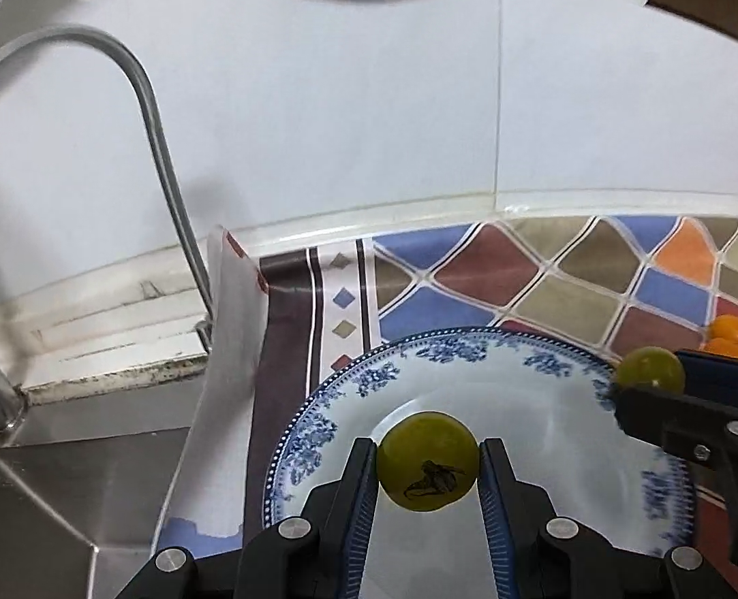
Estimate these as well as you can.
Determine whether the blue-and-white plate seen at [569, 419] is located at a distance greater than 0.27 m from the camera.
no

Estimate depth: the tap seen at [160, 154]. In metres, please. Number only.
0.197

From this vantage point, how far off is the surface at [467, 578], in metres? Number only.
0.148

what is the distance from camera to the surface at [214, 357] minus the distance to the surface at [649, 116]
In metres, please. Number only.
-0.074

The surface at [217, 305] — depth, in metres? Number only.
0.236

